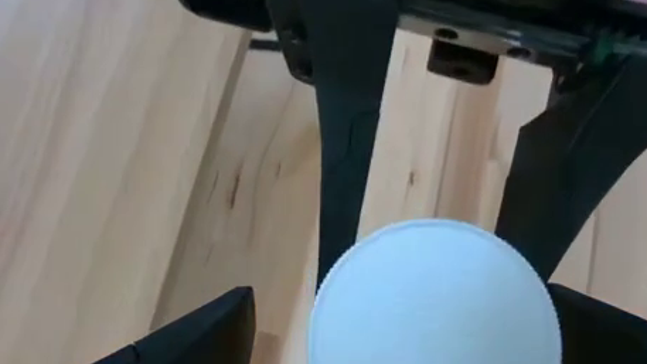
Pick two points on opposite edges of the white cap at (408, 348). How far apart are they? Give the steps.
True size ≈ 4.4 cm
Edges: (309, 348), (561, 348)
Apparent size = 561 − 309 = 252 px
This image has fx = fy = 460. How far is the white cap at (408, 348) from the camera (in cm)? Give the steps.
Depth = focal length × true size / apparent size = 460 × 4.4 / 252 = 8.0 cm
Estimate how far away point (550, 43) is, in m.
0.117
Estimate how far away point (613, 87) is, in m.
0.100
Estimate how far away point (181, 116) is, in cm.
26.4
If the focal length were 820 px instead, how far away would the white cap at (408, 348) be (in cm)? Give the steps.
Depth = focal length × true size / apparent size = 820 × 4.4 / 252 = 14.3 cm
